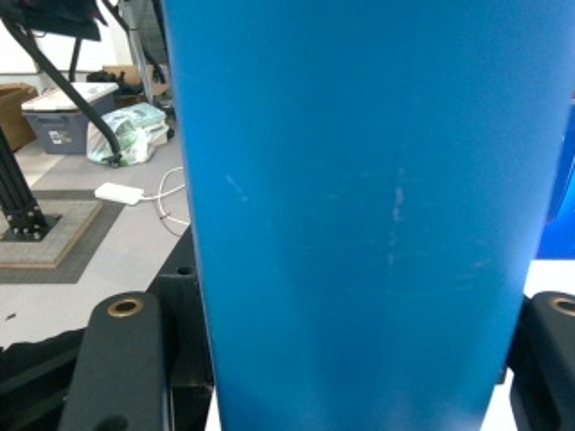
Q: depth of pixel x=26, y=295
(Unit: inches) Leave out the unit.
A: 50.4
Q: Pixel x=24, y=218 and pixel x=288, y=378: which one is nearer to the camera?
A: pixel x=288, y=378
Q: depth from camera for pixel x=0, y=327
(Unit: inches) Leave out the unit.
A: 46.1
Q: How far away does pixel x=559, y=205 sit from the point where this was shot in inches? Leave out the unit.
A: 13.9
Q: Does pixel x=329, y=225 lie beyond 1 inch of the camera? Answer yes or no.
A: yes
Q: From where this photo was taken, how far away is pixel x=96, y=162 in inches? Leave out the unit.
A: 81.0
